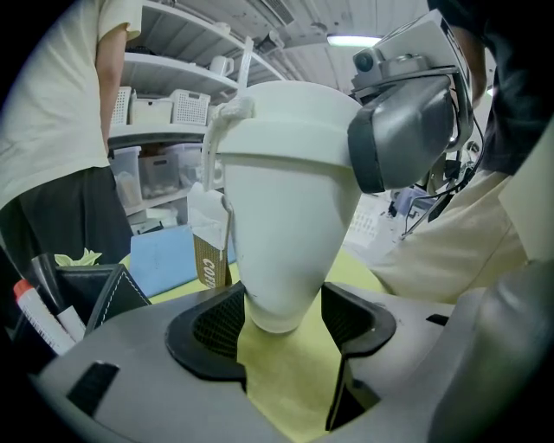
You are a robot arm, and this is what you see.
Prompt: Is point (x=323, y=146) less than 10 cm out from the lens?
a) No b) Yes
Response: b

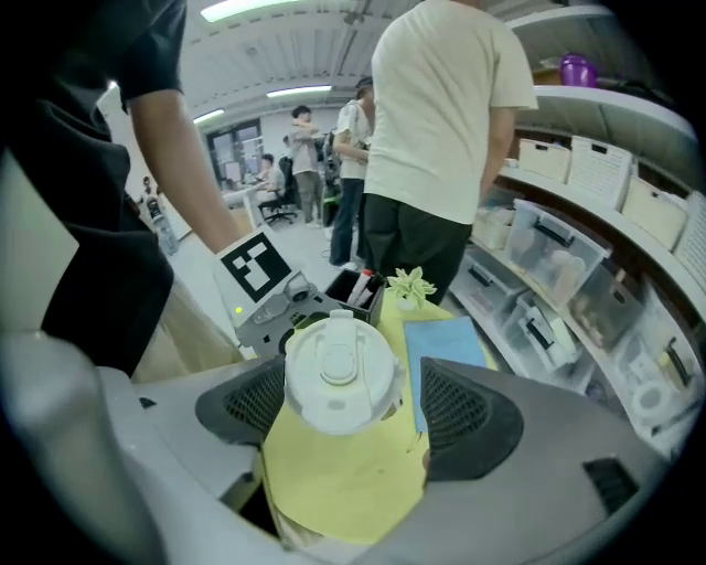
Prompt: Is point (x=392, y=334) less than 20 cm out from the lens?
a) No b) Yes
Response: a

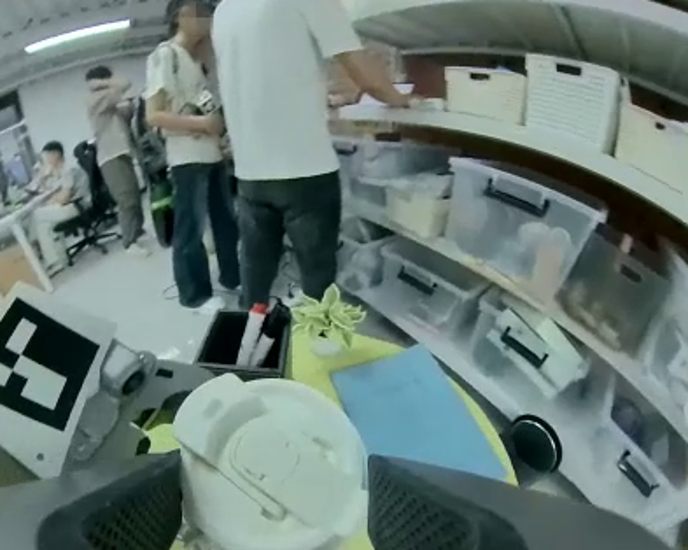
Prompt: Is point (x=167, y=366) less than 40 cm out from the lens?
a) Yes b) No
Response: a

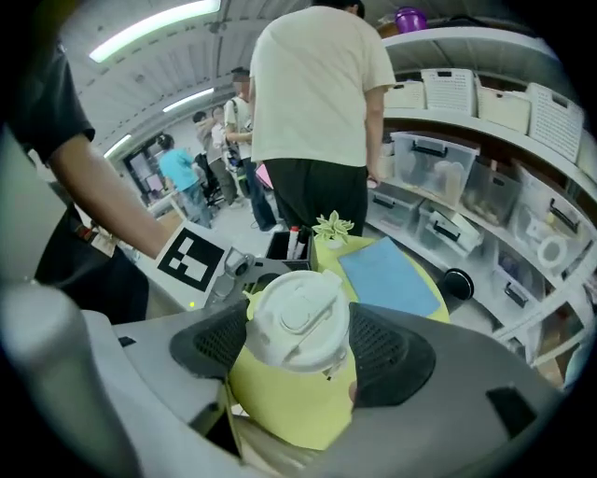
Prompt: Is point (x=276, y=294) less than 26 cm out from the lens?
a) No b) Yes
Response: b

